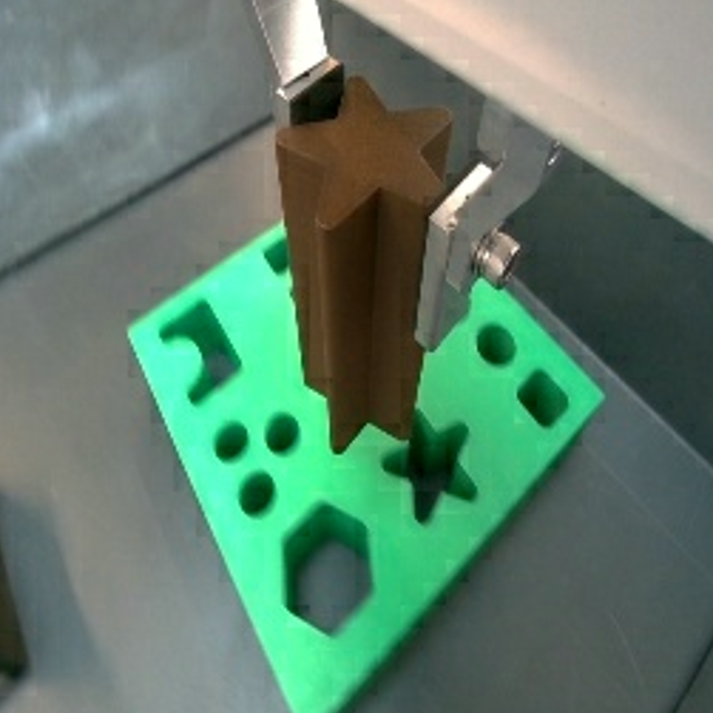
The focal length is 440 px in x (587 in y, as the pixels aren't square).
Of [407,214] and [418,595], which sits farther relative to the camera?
[418,595]

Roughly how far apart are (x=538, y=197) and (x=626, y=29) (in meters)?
0.302

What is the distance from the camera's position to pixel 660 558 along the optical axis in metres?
0.280

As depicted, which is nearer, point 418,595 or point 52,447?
point 418,595

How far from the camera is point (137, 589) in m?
0.276

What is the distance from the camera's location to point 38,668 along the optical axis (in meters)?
0.257

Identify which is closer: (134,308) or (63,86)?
(134,308)

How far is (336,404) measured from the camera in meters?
0.161

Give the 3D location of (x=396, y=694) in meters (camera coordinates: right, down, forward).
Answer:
(0.022, 0.144, 0.250)

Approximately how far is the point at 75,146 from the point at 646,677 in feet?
1.774

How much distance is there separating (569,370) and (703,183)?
240 millimetres

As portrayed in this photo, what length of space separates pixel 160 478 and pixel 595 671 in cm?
28.8

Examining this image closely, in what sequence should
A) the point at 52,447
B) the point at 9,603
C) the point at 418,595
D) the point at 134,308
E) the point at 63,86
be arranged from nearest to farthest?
the point at 418,595
the point at 9,603
the point at 52,447
the point at 134,308
the point at 63,86

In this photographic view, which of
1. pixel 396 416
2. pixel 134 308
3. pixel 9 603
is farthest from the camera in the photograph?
pixel 134 308

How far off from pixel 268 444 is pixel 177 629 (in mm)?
100

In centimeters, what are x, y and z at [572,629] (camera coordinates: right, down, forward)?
(12.8, 12.1, 26.3)

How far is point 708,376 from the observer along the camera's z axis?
0.289 m

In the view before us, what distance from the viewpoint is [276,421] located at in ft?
0.909

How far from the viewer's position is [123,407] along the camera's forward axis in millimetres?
334

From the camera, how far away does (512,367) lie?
0.940 feet

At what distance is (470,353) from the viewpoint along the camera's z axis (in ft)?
0.957

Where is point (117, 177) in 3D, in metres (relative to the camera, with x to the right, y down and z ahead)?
(-0.234, -0.132, 0.427)

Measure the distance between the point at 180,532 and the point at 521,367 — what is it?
0.238m
